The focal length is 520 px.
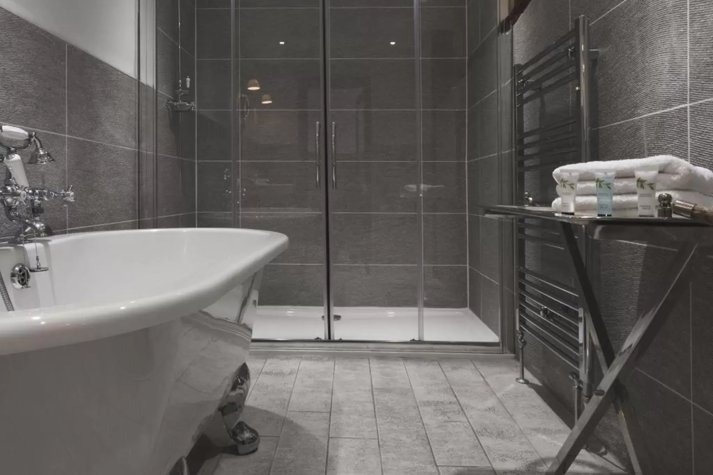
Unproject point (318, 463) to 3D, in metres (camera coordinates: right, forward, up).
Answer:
(-0.12, 1.61, -0.67)

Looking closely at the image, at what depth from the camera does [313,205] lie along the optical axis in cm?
289

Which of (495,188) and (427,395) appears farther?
(495,188)

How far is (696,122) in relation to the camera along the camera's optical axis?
1.23 metres

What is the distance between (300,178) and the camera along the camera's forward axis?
2.87 m

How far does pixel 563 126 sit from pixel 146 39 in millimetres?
2082

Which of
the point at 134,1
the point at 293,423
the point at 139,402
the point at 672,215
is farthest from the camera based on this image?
the point at 134,1

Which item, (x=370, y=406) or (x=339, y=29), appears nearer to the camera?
(x=370, y=406)

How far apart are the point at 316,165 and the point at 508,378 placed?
1.43 m

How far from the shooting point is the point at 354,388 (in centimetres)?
227

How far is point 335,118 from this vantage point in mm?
2868

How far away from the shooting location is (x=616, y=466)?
5.46 feet

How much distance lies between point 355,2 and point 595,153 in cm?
162

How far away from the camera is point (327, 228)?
115 inches

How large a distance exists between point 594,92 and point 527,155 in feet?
1.77

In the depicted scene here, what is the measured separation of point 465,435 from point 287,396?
0.71 m

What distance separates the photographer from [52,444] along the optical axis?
696 millimetres

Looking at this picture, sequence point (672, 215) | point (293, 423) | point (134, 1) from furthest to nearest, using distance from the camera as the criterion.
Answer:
point (134, 1), point (293, 423), point (672, 215)

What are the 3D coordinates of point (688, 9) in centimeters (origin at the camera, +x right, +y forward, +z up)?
(77, 123, 54)

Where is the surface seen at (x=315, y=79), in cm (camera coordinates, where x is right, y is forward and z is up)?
(-23, 283, 88)

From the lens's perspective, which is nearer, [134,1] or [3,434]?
[3,434]

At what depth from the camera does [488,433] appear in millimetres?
1861

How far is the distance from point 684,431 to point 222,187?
226 cm
